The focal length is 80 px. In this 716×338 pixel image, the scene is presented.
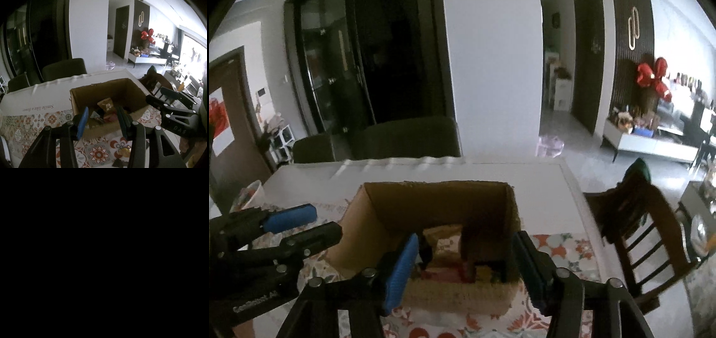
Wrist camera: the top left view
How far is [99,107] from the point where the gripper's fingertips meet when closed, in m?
0.228

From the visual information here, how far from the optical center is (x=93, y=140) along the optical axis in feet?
0.863

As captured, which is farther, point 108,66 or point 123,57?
point 123,57

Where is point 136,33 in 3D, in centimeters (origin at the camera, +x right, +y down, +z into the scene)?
(102.5, -166.8, 185.5)

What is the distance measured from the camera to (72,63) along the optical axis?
1.876 feet

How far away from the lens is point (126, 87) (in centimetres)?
34.0

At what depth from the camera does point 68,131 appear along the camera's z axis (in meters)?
0.067

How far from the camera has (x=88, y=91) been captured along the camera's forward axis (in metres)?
0.283

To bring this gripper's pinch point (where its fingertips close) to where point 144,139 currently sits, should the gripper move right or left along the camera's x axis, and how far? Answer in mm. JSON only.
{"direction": "right", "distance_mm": 37}

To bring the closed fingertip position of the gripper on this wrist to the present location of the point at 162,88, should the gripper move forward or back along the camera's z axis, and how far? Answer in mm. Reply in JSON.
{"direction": "forward", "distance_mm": 27}

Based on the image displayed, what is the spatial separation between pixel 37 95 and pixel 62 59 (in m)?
1.084

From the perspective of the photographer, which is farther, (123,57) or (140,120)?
(123,57)

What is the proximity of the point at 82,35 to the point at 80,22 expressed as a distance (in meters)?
0.219

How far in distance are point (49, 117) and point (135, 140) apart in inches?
16.03

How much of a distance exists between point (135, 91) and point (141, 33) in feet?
8.368

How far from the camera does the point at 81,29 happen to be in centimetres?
91.2

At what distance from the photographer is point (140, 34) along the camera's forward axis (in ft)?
6.200

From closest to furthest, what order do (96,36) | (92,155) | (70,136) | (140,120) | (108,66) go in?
1. (70,136)
2. (92,155)
3. (140,120)
4. (96,36)
5. (108,66)

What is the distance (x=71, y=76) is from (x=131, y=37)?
7.533 feet

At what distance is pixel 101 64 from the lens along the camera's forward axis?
1462 mm

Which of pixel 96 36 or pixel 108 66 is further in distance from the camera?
pixel 108 66

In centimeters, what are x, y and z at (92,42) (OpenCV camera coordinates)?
(-16.6, -72.8, 111.9)

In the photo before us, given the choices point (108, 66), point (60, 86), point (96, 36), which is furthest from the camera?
point (108, 66)

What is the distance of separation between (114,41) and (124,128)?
362.0 cm

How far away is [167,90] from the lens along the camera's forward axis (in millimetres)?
145

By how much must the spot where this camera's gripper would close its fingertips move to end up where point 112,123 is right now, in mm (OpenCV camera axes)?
(25, 52, 50)

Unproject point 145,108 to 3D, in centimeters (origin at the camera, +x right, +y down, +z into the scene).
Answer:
(12.7, 6.0, 20.7)
